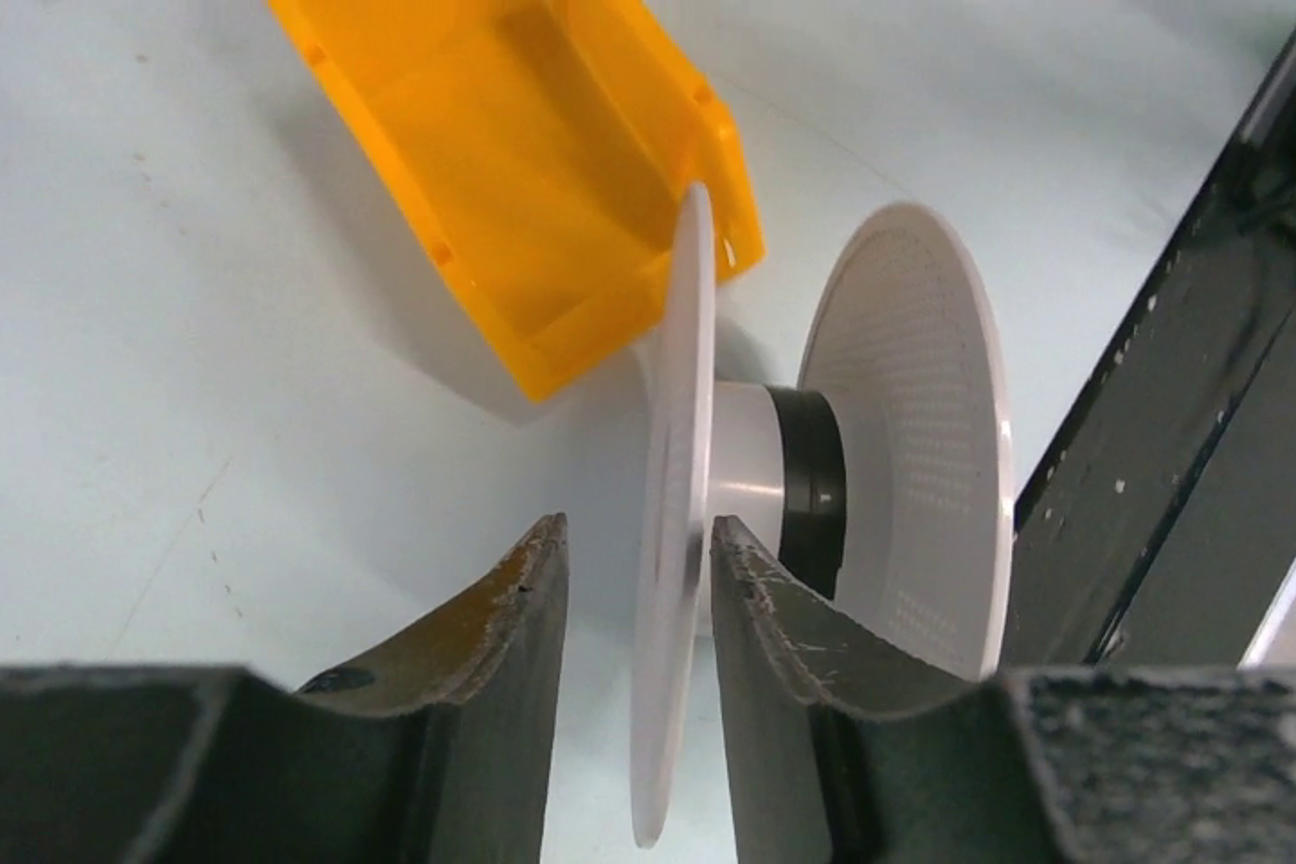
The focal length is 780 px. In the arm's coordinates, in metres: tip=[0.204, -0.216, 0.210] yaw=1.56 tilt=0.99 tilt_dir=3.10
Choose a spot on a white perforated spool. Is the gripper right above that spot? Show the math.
White perforated spool: at (904, 364)
Where the gripper would land: (626, 527)
Gap right in the image ≈ 0.074 m
Gap up in the image ≈ 0.045 m
Image right, in the arm's axes = (cos(yaw), sin(yaw)) = (cos(1.56), sin(1.56)) = (0.011, 1.000)
Image up, in the arm's axes = (-sin(yaw), cos(yaw)) = (-1.000, 0.011)
Move = gap right × image right + gap up × image up = 0.074 × (0.011, 1.000) + 0.045 × (-1.000, 0.011) = (-0.044, 0.074) m
Goal = tip + move = (0.204, -0.216) + (-0.044, 0.074) = (0.160, -0.142) m
Length of the move = √((-0.044)² + 0.074²) = 0.086 m
Lined up (within 0.02 m)? 0.086 ≥ 0.02, so no
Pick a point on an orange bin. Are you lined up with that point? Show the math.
Orange bin: at (539, 121)
Where the gripper would land: (626, 527)
Gap right in the image ≈ -0.041 m
Gap up in the image ≈ 0.189 m
Image right, in the arm's axes = (cos(yaw), sin(yaw)) = (cos(1.56), sin(1.56)) = (0.011, 1.000)
Image up, in the arm's axes = (-sin(yaw), cos(yaw)) = (-1.000, 0.011)
Move = gap right × image right + gap up × image up = -0.041 × (0.011, 1.000) + 0.189 × (-1.000, 0.011) = (-0.189, -0.039) m
Goal = tip + move = (0.204, -0.216) + (-0.189, -0.039) = (0.015, -0.255) m
Length of the move = √((-0.189)² + (-0.039)²) = 0.193 m
Lined up (within 0.02 m)? 0.193 ≥ 0.02, so no
